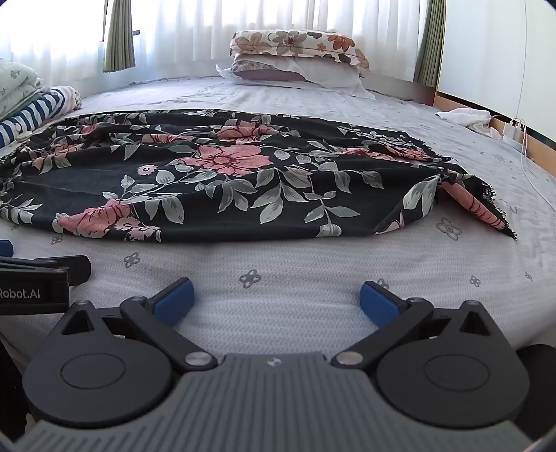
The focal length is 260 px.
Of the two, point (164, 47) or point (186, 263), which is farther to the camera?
point (164, 47)

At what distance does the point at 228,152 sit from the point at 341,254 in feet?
0.682

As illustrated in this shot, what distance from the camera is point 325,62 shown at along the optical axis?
3.630ft

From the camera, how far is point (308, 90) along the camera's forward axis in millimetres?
1097

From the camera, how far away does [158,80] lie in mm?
1531

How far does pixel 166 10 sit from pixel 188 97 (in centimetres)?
125.2

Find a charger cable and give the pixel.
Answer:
(521, 139)

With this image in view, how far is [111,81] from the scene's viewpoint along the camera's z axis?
1451 mm

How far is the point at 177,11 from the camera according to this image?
4.123ft

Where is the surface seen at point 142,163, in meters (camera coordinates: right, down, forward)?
(-0.158, -0.068, 0.275)

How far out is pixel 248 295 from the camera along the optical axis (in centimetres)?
14.3

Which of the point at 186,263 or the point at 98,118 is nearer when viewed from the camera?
the point at 186,263

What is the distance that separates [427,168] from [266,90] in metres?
0.864

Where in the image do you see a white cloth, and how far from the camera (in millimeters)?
[466, 116], 875 millimeters

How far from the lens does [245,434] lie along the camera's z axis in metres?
0.032

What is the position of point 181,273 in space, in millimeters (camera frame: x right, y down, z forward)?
(-58, 33, 151)

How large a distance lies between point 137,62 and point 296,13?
1.188 meters

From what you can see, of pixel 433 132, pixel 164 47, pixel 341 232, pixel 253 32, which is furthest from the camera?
pixel 164 47

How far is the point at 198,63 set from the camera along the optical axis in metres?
1.513
